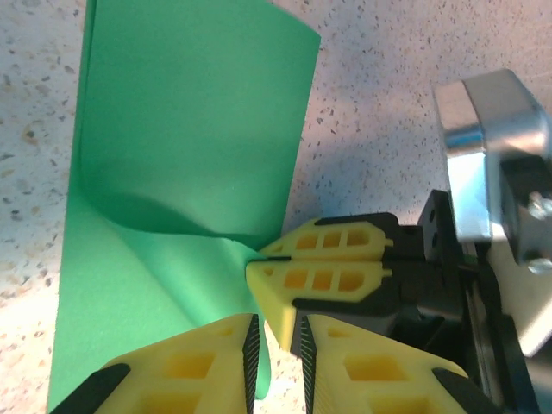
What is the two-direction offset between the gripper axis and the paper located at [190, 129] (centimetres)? left: 3.7 cm, up: 3.9 cm
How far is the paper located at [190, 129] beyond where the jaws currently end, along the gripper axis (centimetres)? 6.5 cm
